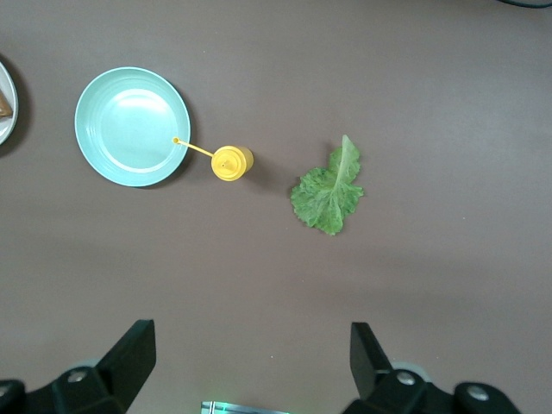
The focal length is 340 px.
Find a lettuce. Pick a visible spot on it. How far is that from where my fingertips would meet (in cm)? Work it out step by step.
Where the fingertips would meet: pixel (256, 330), depth ~ 16.4 cm
Lettuce: pixel (327, 191), depth ~ 58.6 cm
Ahead = object depth - fingertip depth = 58.6 - 16.4 = 42.2 cm
Right of the fingertips ~ 9.7 cm
Down from the fingertips ~ -8.9 cm
Straight-line distance = sqrt(ahead**2 + right**2 + down**2) = sqrt(42.2**2 + 9.7**2 + (-8.9)**2) = 44.2 cm
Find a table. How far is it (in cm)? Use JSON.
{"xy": [250, 346], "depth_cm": 65.7}
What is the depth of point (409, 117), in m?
0.57
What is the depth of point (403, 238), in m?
0.61
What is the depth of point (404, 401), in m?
0.09
